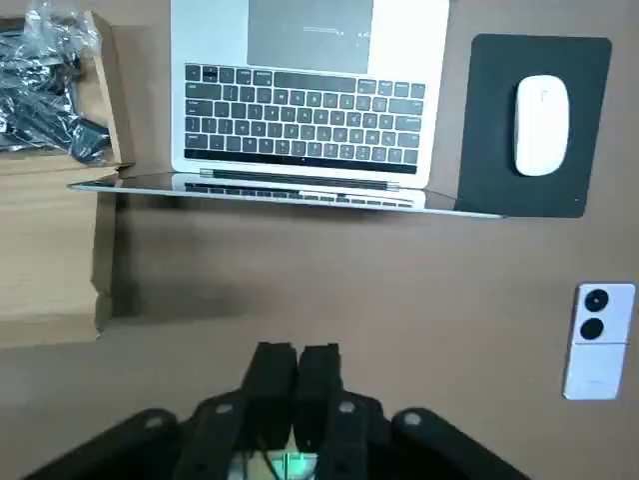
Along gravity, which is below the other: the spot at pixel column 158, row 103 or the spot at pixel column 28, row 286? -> the spot at pixel column 158, row 103
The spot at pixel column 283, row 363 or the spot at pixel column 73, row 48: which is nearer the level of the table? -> the spot at pixel column 73, row 48
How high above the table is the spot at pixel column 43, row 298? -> 3.6 in
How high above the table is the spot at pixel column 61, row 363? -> 0.0 in
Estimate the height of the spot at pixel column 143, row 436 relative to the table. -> 15.3 in
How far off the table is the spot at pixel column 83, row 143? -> 1.2 in
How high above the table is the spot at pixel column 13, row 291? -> 3.3 in
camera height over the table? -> 18.5 in
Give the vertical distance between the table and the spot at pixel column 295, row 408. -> 14.6 in
